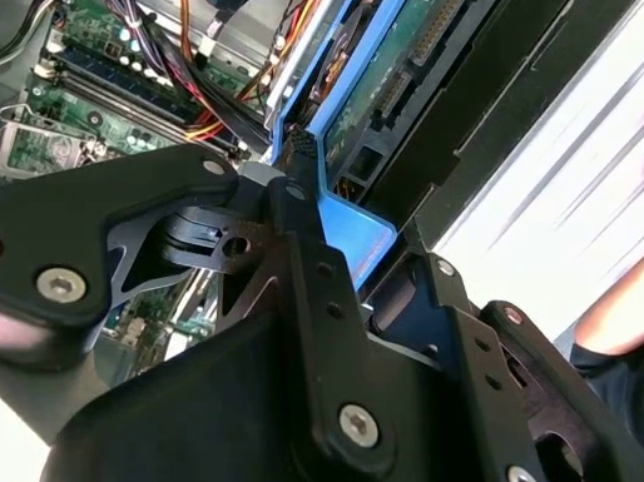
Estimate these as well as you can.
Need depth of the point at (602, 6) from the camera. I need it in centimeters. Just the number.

19.3

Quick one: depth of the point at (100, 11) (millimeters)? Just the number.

326

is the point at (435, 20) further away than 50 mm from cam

Yes

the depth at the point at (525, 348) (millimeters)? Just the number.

108

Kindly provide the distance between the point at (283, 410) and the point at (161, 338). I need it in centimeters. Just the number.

36.2

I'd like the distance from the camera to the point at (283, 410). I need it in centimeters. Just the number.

6.8

